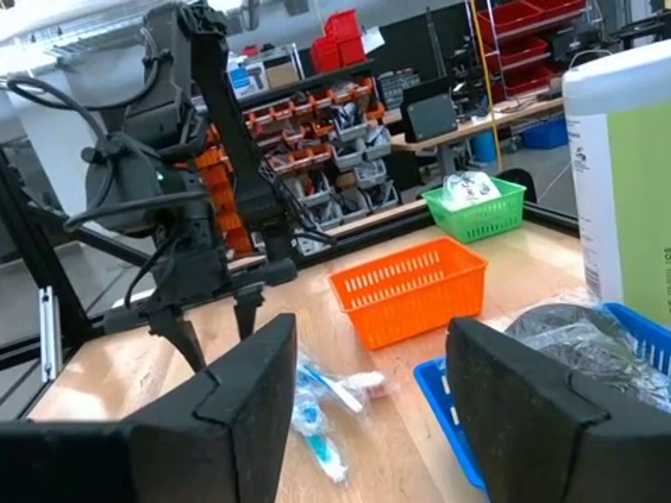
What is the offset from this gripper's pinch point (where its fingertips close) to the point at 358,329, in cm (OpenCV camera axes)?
(1.4, 5.7, 33.8)

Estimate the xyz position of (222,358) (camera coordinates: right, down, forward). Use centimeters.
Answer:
(-2.0, 1.9, 8.0)

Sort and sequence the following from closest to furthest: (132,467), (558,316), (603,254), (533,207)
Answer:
1. (132,467)
2. (558,316)
3. (603,254)
4. (533,207)

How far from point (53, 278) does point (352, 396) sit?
0.560 metres

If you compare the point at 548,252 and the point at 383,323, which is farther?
the point at 548,252

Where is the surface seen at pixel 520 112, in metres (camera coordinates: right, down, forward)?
(0.958, -0.720, 2.363)

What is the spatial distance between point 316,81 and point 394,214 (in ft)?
5.499

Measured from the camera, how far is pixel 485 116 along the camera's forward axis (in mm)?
2510

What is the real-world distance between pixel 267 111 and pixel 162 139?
203.1 cm

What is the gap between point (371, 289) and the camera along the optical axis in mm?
538

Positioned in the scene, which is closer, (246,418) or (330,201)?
(246,418)

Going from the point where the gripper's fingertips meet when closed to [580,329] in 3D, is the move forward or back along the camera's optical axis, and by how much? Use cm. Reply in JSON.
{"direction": "forward", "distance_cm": 18.0}

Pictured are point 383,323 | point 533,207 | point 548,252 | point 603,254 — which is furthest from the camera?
point 533,207

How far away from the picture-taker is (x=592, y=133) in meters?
0.329

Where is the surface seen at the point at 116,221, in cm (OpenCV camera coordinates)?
(-17.1, -2.3, 34.9)

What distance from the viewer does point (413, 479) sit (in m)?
0.297

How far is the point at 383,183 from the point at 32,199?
196.4cm

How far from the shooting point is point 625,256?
34.8 centimetres

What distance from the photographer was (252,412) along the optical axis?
0.066m

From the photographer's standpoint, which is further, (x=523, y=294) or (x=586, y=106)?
(x=523, y=294)

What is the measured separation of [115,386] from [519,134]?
153.76 inches

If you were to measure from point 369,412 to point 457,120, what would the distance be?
7.744ft

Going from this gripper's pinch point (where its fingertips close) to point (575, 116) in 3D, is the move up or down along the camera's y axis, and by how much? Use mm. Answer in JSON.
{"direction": "up", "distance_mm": 119}

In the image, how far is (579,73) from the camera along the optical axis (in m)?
0.324

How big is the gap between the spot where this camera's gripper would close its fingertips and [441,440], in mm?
252

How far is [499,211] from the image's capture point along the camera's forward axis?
2.142ft

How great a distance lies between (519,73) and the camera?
3675 mm
